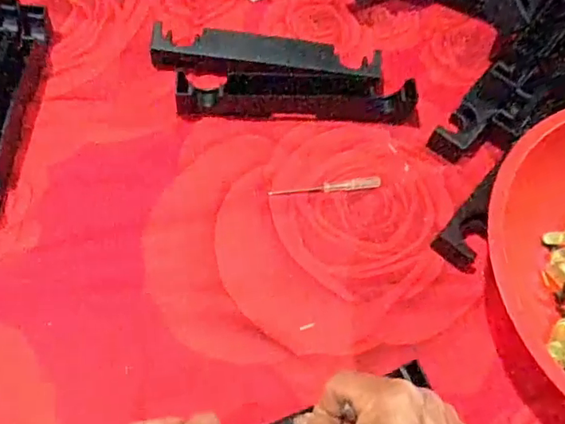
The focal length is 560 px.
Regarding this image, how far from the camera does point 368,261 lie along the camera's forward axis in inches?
16.64

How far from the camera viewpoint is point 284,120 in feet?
1.526

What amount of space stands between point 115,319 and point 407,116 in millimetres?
288

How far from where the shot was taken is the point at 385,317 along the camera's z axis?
407 mm

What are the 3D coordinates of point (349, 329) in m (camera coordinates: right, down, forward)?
(0.047, 0.083, 0.398)

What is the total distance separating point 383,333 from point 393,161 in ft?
0.474

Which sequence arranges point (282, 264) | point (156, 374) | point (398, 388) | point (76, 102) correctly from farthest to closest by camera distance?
point (76, 102) > point (282, 264) > point (156, 374) > point (398, 388)

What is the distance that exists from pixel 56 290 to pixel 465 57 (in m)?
0.403

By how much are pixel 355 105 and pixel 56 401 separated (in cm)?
31.9

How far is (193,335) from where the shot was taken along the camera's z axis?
38.2 cm

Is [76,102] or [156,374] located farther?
[76,102]

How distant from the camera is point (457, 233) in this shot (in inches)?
16.79

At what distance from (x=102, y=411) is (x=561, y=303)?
33.2cm

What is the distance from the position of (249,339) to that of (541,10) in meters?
0.362

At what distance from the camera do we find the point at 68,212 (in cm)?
41.1

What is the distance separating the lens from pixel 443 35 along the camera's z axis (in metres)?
0.531

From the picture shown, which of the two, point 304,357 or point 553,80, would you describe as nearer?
point 304,357

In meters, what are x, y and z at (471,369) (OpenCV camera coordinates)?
(0.131, 0.109, 0.397)

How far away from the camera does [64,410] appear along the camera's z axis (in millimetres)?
353

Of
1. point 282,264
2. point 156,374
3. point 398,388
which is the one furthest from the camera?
point 282,264

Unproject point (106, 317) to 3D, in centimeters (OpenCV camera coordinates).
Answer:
(-12.2, 7.3, 38.4)

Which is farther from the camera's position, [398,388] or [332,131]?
[332,131]

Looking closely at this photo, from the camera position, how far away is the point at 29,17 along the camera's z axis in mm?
475
